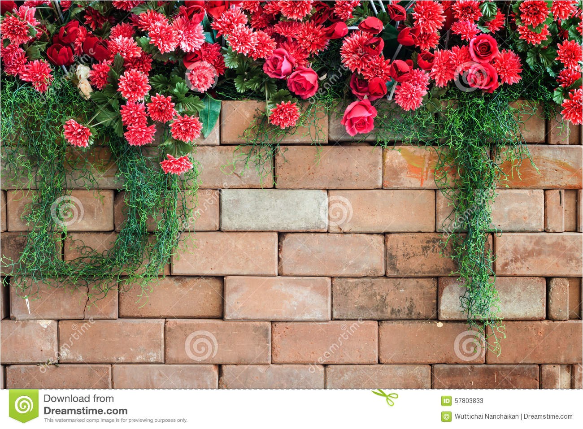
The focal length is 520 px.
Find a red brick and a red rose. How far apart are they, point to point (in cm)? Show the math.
Red brick: pixel (380, 210), depth ≈ 100.0 cm
Red rose: pixel (359, 118), depth ≈ 92.9 cm
Offset across the image ≈ 17.1 cm
Depth offset = 100.0 − 92.9 = 7.1 cm
Total distance = √(offset across the image² + depth offset²) = √(17.1² + 7.1²) = 18.5 cm
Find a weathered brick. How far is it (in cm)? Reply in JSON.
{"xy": [427, 343], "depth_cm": 101.2}
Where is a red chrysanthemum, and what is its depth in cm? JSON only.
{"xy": [507, 66], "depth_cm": 93.0}
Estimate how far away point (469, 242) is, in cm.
97.8
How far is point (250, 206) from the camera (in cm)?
99.5
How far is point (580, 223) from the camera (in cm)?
101.0
